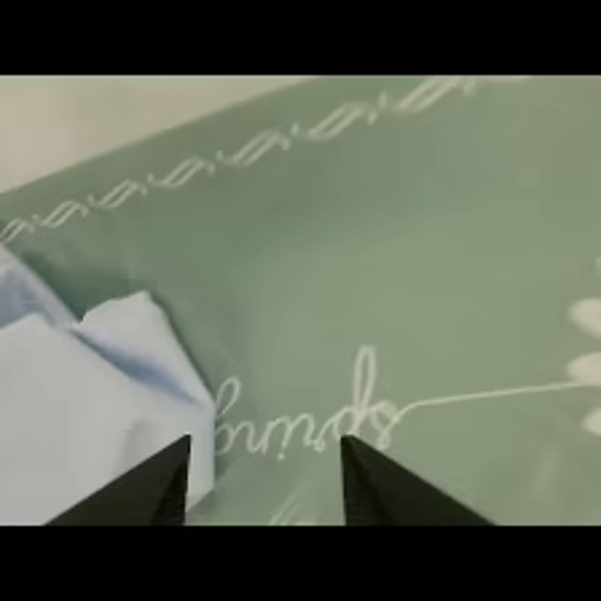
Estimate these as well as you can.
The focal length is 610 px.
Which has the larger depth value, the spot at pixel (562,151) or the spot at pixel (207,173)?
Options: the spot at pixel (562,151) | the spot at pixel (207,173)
the spot at pixel (207,173)
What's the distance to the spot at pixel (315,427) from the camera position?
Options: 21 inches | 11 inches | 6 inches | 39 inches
11 inches
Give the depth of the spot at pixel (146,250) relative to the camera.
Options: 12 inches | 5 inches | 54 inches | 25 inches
12 inches
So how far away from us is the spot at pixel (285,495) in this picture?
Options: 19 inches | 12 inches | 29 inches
12 inches
